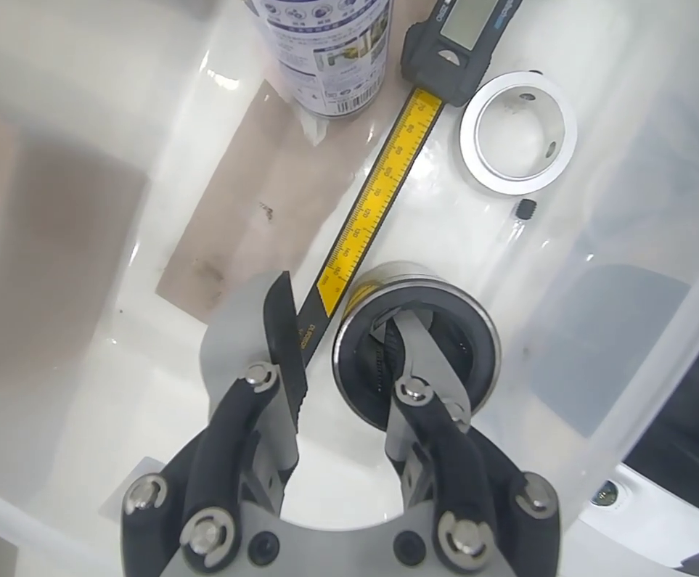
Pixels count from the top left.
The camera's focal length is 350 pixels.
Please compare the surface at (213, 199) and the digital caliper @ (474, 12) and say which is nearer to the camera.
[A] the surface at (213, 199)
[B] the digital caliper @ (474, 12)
B
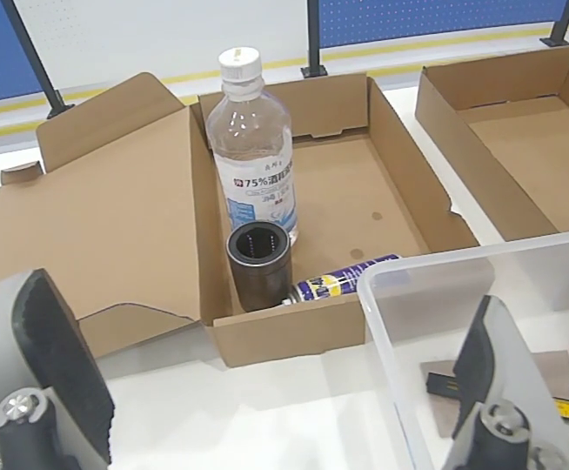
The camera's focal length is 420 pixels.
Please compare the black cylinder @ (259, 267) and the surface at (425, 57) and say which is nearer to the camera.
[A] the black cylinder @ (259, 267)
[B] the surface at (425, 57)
A
